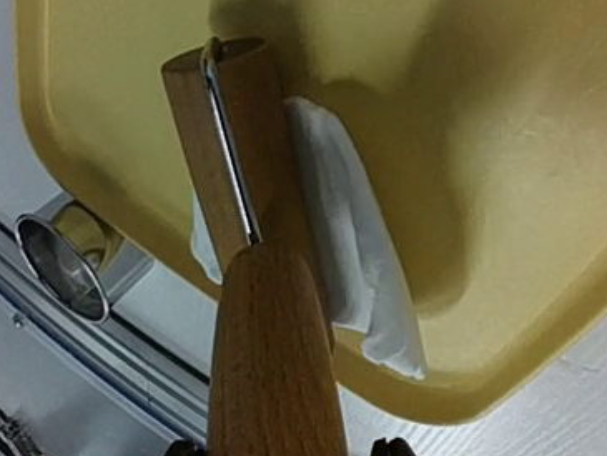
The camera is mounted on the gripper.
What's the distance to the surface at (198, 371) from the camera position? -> 30.8 cm
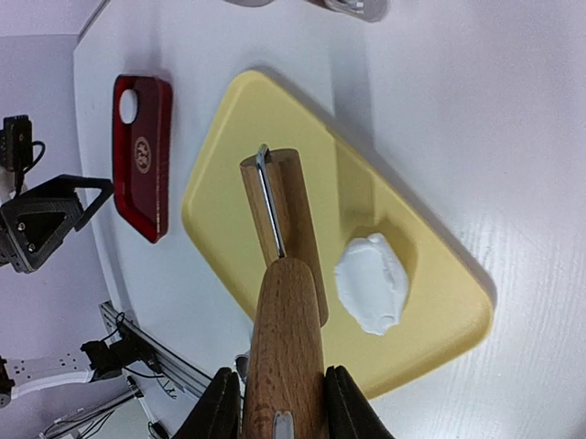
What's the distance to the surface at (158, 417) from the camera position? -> 78.3 cm
